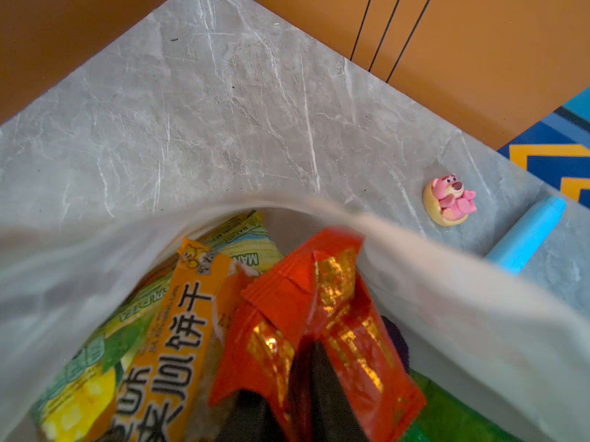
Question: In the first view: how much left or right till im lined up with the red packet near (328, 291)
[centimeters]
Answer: 1.6 cm to the right

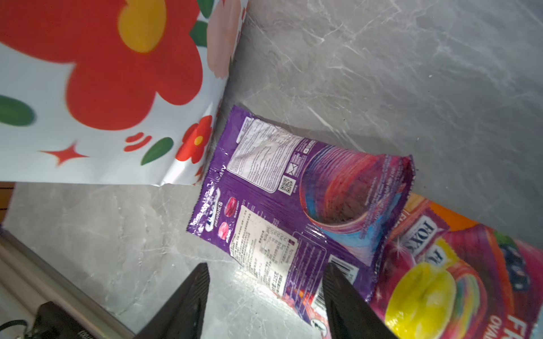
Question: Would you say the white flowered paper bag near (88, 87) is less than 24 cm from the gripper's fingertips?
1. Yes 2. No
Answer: 1

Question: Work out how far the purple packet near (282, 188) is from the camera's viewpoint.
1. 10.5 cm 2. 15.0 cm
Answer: 2

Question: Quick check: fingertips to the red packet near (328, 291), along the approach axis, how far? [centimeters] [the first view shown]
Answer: 1.1 cm

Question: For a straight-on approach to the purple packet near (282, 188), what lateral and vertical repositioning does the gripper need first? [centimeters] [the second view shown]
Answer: 1.5 cm to the right, then 0.4 cm up

